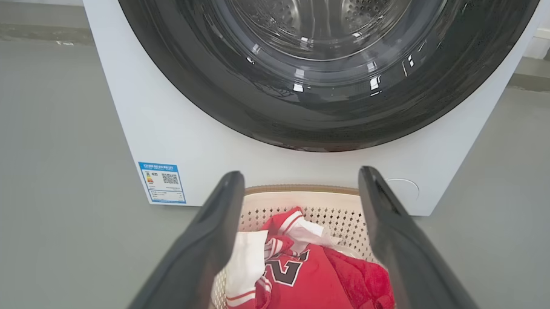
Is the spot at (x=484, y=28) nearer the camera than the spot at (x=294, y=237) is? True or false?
True.

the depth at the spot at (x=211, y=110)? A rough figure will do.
Approximately 403 mm.

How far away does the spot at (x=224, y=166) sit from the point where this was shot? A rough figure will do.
Approximately 513 mm.

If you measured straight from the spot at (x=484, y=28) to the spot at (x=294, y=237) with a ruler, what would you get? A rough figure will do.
Approximately 401 mm.

